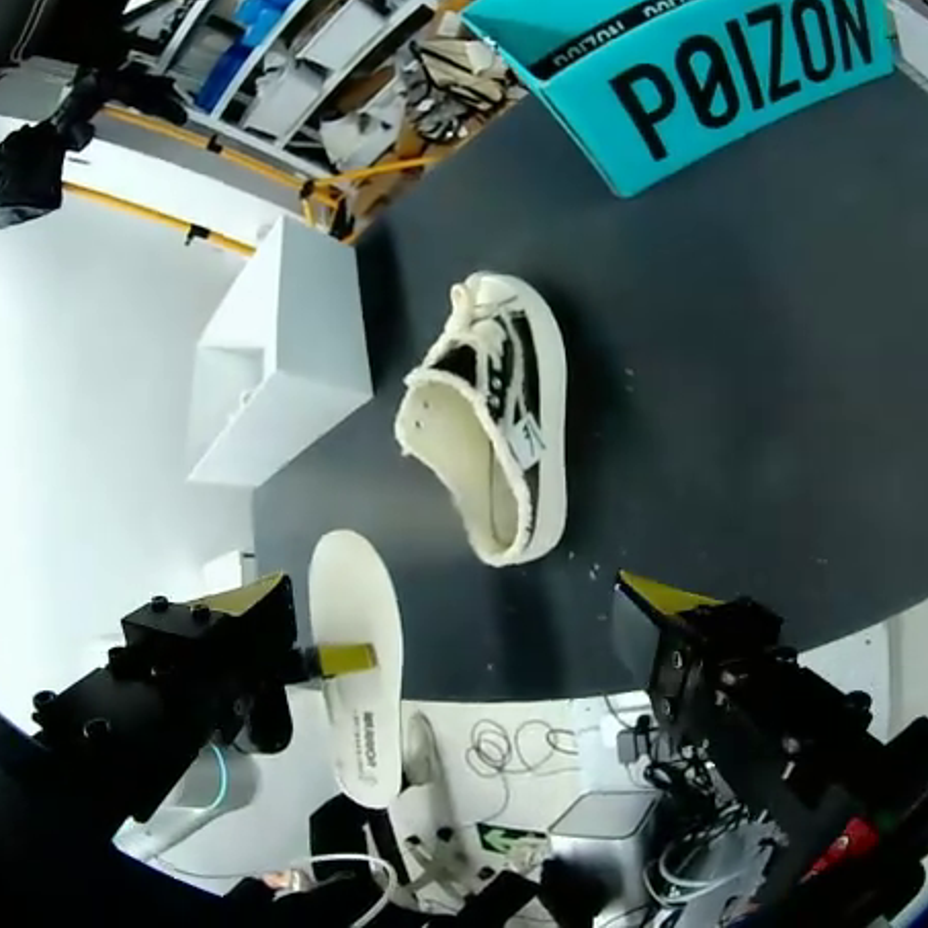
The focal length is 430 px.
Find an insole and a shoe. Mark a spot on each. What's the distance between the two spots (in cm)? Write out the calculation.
Insole: at (355, 597), depth ~ 31.5 cm
Shoe: at (494, 416), depth ~ 29.8 cm
Difference in the image plane ~ 17.5 cm
Depth difference = 31.5 - 29.8 = 1.7 cm
Distance = sqrt(difference in the image plane**2 + depth difference**2) = sqrt(17.5**2 + 1.7**2) = 17.6 cm
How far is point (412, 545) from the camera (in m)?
0.46
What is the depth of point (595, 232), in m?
0.37
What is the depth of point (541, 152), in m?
0.43
